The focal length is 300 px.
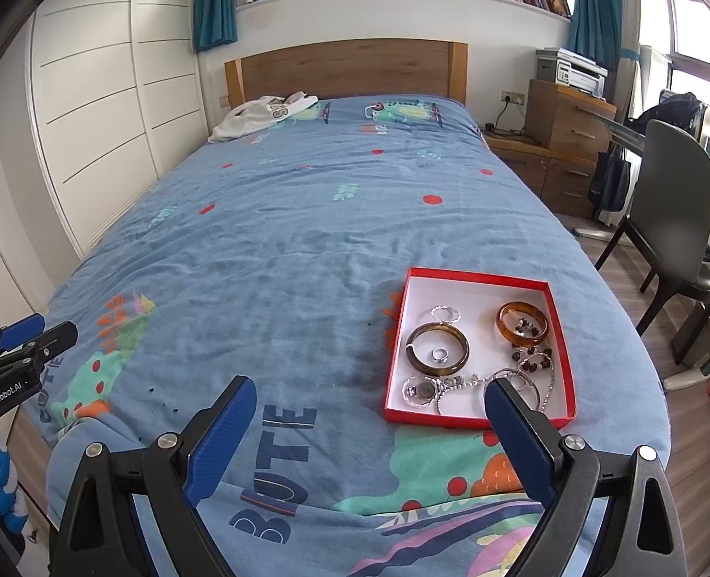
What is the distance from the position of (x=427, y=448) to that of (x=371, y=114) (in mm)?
1450

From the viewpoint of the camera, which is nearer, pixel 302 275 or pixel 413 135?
pixel 302 275

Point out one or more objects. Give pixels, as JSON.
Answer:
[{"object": "silver chain", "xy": [465, 383]}, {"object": "amber bangle", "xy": [522, 323]}, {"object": "thin silver hoop", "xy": [446, 313]}, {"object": "small silver ring", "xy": [439, 354]}]

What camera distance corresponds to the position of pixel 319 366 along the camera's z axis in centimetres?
33.5

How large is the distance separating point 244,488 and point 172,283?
0.385 m

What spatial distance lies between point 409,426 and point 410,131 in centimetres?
122.5

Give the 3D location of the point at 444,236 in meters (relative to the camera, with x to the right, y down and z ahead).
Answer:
(0.159, -0.093, 0.509)

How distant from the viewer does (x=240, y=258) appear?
0.497 m

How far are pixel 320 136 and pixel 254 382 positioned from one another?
3.513 feet

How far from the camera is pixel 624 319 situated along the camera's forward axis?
0.332 meters

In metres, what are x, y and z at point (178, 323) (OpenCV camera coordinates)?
(-0.280, 0.053, 0.405)

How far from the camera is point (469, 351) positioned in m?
0.327

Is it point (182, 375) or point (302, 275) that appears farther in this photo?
point (302, 275)

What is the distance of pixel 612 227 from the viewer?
1.391m

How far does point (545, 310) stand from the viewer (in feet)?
1.118

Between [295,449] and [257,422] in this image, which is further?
[257,422]

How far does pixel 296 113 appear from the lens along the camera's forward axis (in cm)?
134.9

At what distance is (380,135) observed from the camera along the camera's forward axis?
108.0 cm
